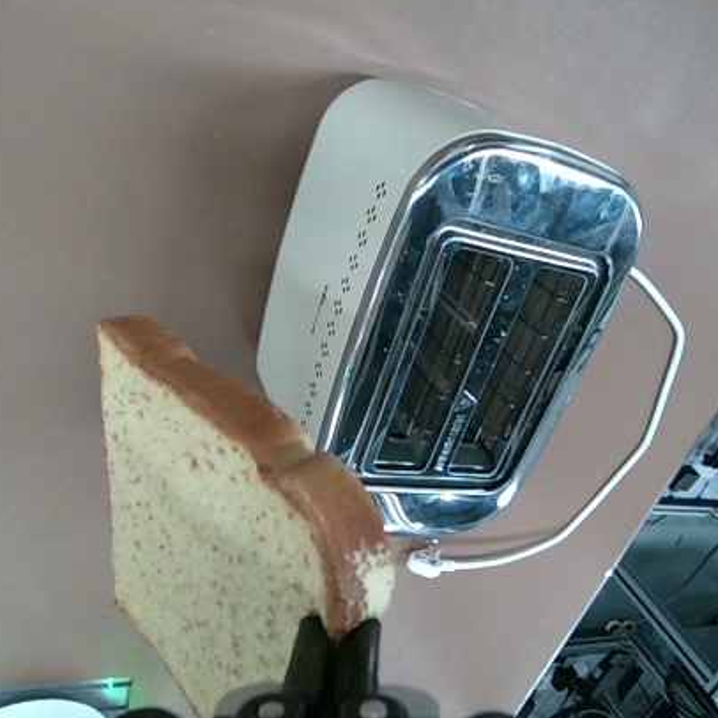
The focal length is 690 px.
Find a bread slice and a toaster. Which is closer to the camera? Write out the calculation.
Bread slice: at (244, 529), depth ≈ 16.0 cm
Toaster: at (432, 269), depth ≈ 34.3 cm
Compare the depths: 16.0 < 34.3
Closer: bread slice
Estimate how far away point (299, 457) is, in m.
0.156
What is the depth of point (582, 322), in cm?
40.1
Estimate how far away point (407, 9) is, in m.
0.439
